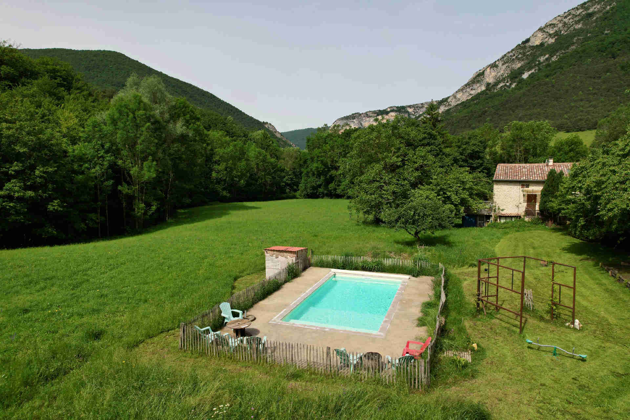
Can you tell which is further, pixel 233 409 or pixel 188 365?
pixel 188 365

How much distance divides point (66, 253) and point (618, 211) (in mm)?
31664

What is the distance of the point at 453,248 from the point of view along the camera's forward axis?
2405 cm

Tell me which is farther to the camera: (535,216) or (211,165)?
(211,165)

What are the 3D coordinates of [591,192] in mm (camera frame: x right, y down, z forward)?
(16855, -1089, 19844)

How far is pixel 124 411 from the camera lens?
6.55m

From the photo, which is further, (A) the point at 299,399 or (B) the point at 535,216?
(B) the point at 535,216

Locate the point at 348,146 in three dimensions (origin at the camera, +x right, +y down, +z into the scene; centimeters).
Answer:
(779, -1479, 7550)

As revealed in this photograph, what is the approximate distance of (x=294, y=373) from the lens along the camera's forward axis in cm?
870

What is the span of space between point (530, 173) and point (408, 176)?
16742 mm

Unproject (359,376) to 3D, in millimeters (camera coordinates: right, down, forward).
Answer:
(1150, 4268, 8367)

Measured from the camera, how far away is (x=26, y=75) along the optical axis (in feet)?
153

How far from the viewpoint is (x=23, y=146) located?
25.2m

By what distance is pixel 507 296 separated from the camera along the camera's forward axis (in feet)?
51.5

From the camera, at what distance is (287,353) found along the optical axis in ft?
30.1

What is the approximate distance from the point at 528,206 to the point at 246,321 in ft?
123

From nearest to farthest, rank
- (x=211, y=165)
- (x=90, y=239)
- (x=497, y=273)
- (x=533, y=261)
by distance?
(x=497, y=273) → (x=533, y=261) → (x=90, y=239) → (x=211, y=165)

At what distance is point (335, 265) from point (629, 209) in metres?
15.1

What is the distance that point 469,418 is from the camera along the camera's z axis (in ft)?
22.2

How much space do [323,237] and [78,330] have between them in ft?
65.9

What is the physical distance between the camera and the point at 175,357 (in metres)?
9.64

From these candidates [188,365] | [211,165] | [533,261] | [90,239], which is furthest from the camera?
[211,165]

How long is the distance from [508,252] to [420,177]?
1278 centimetres
